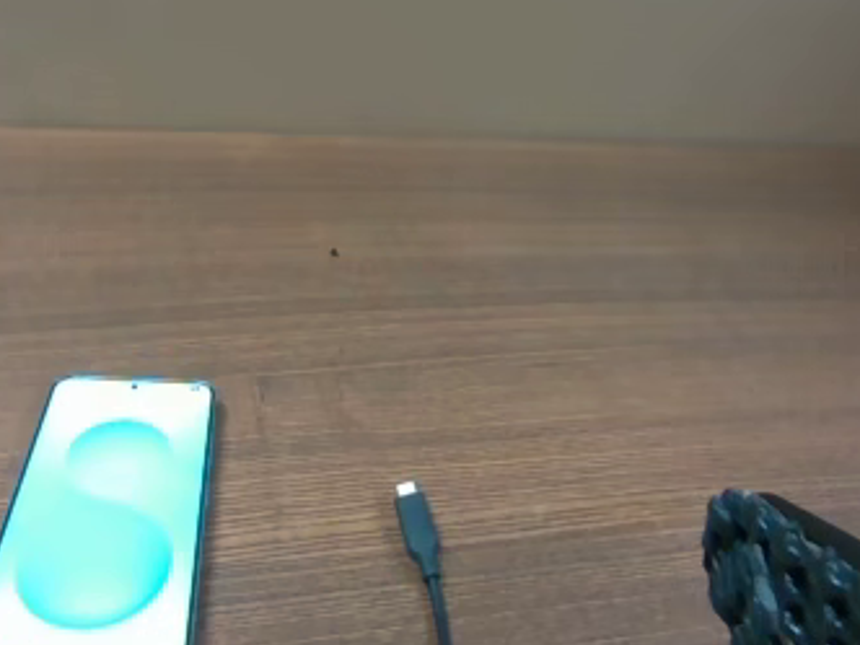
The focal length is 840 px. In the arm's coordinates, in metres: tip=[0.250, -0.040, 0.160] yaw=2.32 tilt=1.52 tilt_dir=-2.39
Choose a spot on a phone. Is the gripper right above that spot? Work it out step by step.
Phone: at (84, 615)
Where the gripper would land: below the image
Gap right in the image ≈ -0.062 m
Gap up in the image ≈ 0.105 m
Image right, in the arm's axes = (cos(yaw), sin(yaw)) = (cos(2.32), sin(2.32)) = (-0.681, 0.732)
Image up, in the arm's axes = (-sin(yaw), cos(yaw)) = (-0.732, -0.681)
Move = gap right × image right + gap up × image up = -0.062 × (-0.681, 0.732) + 0.105 × (-0.732, -0.681) = (-0.035, -0.117) m
Goal = tip + move = (0.250, -0.040) + (-0.035, -0.117) = (0.215, -0.157) m
Length of the move = √((-0.035)² + (-0.117)²) = 0.122 m
Lined up (within 0.02 m)? 0.122 ≥ 0.02, so no
